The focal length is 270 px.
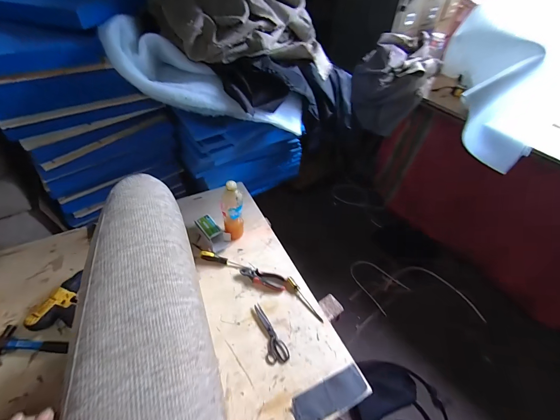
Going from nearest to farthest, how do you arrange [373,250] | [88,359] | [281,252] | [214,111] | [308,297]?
[88,359] < [214,111] < [308,297] < [281,252] < [373,250]

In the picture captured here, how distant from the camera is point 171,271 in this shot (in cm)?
48.1

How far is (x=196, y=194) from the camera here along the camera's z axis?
47.62 inches

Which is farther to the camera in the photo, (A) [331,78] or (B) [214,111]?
(A) [331,78]

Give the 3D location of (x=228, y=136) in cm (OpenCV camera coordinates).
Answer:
(-19.7, -28.0, 102.5)

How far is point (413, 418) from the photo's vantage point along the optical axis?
108.9 centimetres

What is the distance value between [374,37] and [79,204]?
1.70 metres

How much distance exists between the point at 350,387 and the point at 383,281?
0.85 meters

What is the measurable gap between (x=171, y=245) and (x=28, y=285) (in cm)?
71.4

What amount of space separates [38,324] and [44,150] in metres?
0.54

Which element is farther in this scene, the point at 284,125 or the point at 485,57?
the point at 485,57

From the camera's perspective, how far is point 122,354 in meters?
0.37

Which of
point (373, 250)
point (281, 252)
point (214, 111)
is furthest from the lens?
point (373, 250)

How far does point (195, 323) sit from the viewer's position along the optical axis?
45.6 cm

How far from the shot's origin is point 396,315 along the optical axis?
1429mm

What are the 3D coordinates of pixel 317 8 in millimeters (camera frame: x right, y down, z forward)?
(209, -1134, 1512)

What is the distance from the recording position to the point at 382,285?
4.941 feet

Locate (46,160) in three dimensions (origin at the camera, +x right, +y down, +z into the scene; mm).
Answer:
(-776, -165, 890)

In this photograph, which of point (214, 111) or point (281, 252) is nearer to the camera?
point (214, 111)

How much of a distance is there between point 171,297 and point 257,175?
95.0 cm

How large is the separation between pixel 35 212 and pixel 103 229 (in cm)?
75.5

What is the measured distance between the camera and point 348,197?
1.83 meters

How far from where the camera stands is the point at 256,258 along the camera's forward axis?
3.359 feet
